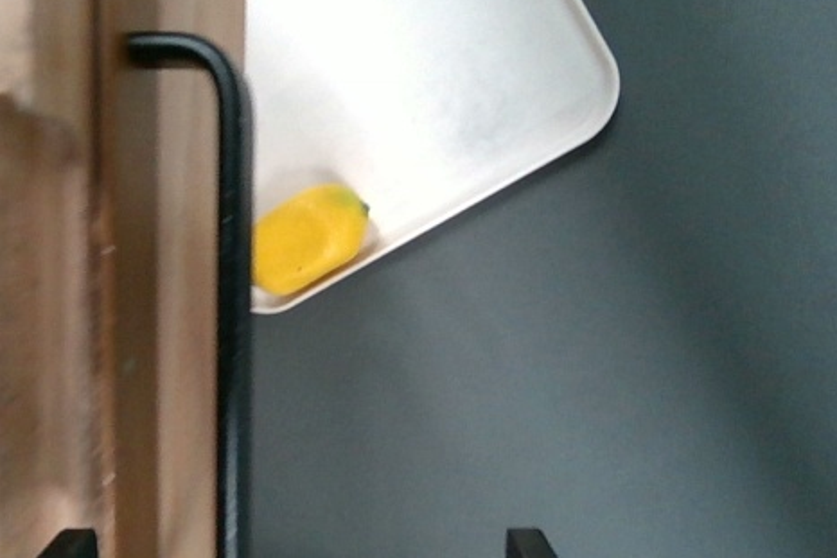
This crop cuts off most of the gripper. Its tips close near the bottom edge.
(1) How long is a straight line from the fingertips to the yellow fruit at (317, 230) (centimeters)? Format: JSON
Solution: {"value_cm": 25.6}
